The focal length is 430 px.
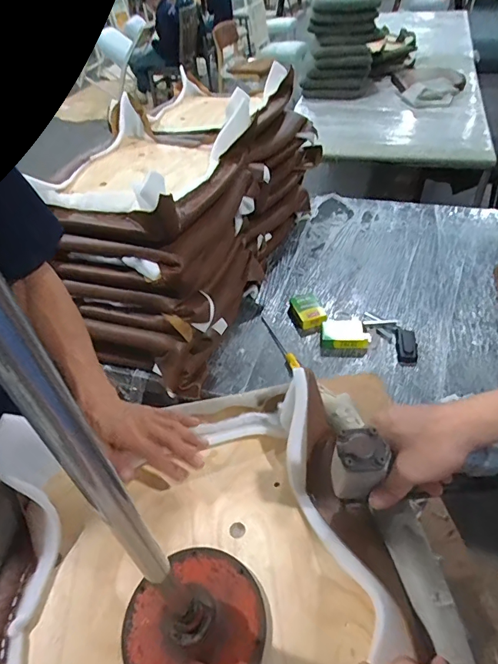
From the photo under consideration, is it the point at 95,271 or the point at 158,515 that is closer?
the point at 158,515

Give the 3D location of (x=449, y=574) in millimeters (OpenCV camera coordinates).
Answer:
(238, 288, 511)

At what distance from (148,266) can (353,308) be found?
620 mm

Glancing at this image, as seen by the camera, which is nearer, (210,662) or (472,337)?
(210,662)

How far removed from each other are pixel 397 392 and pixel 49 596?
32.63 inches

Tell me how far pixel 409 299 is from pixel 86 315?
0.899 m

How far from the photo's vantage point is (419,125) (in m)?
2.402

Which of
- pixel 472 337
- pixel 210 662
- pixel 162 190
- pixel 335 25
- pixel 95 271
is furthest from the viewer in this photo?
pixel 335 25

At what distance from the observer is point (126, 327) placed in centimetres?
106.1

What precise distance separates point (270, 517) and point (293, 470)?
6.4 centimetres

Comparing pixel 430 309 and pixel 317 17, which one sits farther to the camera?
pixel 317 17

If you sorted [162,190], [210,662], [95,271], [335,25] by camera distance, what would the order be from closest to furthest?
[210,662], [162,190], [95,271], [335,25]

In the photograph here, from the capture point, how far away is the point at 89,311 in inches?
41.53

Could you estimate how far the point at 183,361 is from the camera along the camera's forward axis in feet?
3.598

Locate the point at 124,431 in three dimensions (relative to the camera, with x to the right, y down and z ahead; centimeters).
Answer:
(-15.3, 12.2, 53.0)

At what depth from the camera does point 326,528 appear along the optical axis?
0.492m

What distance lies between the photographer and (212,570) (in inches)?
18.82

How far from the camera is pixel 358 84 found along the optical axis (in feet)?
8.232

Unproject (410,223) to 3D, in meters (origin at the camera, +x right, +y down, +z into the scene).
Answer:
(0.577, -0.386, 1.535)

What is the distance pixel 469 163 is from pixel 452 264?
1.075 meters

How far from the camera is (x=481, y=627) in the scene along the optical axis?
0.472 metres

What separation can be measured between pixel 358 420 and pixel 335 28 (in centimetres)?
230.1

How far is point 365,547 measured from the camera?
478mm
